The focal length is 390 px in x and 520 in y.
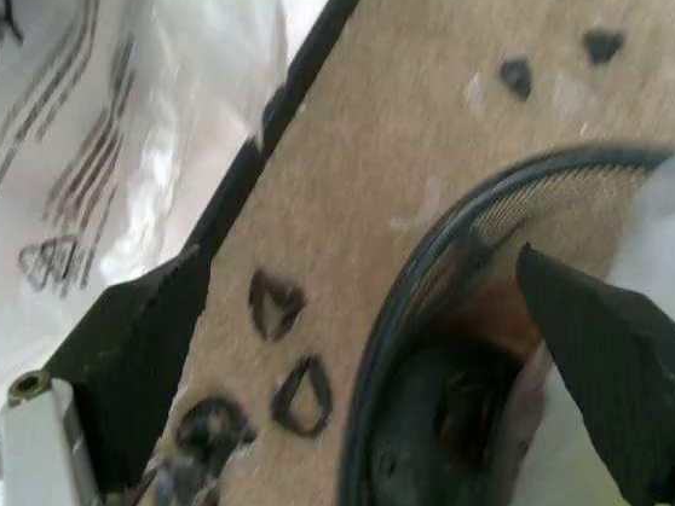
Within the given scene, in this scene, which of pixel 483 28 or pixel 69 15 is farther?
pixel 483 28

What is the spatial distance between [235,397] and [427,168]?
28.4 centimetres

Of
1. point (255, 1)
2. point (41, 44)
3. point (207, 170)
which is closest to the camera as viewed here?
point (41, 44)

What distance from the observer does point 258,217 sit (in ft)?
1.48

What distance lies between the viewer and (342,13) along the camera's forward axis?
47.7cm

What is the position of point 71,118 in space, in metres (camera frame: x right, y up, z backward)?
(-0.122, 0.046, -0.179)

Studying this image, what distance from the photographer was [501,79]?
1.521ft

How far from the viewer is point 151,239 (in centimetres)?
23.8

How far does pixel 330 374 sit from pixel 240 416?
98mm

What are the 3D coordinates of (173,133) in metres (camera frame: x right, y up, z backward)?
(-0.102, 0.056, -0.244)

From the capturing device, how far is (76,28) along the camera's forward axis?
0.558 feet

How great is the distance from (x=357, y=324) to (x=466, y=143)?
20.0 centimetres

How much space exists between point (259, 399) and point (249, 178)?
18.1 centimetres

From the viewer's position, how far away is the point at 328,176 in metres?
0.46

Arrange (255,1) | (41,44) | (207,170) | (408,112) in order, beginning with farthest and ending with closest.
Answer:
1. (408,112)
2. (207,170)
3. (255,1)
4. (41,44)

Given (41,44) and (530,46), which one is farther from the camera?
(530,46)

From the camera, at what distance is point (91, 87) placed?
18.4cm

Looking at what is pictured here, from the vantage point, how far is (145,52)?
0.697 feet

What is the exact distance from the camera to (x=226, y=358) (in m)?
0.41

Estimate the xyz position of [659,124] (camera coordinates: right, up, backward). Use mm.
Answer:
(350, 104, -432)

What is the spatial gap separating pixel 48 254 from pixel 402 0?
0.45 metres

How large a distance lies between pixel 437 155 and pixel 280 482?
0.31m

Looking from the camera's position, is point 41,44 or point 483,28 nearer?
point 41,44
